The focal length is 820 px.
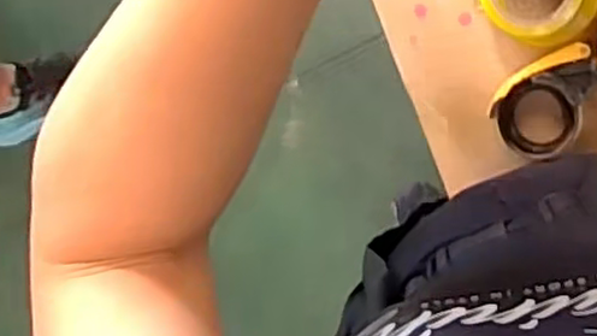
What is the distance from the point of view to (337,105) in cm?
149.2

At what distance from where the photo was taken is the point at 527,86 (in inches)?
32.20

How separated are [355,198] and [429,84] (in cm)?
64.5

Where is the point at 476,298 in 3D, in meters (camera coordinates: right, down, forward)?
(0.071, 0.052, 0.322)

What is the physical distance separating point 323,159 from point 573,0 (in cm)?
79.5

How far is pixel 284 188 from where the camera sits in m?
1.52

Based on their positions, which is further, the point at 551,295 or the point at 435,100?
the point at 435,100

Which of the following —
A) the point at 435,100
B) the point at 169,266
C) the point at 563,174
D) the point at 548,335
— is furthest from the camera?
the point at 435,100

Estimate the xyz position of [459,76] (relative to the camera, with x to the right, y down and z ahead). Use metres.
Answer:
(0.179, -0.101, 0.892)

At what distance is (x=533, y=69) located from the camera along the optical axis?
80.2 cm

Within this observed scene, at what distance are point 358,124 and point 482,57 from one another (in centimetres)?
62.9

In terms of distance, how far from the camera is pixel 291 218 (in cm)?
153.6

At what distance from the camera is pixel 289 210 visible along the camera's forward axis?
1531mm

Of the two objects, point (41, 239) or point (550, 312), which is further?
point (41, 239)

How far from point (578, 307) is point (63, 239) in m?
0.21

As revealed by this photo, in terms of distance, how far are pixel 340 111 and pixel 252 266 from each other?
32.9cm

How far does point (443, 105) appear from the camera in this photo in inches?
35.38

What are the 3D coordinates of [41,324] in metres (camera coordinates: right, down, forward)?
(-0.102, 0.063, 0.349)

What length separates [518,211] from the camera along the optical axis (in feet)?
1.59

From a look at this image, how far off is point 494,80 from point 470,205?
0.39 metres

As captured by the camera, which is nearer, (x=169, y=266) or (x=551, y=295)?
(x=551, y=295)

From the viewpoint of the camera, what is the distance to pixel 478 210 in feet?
1.67

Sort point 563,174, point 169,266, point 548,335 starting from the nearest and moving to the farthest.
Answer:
point 548,335, point 169,266, point 563,174
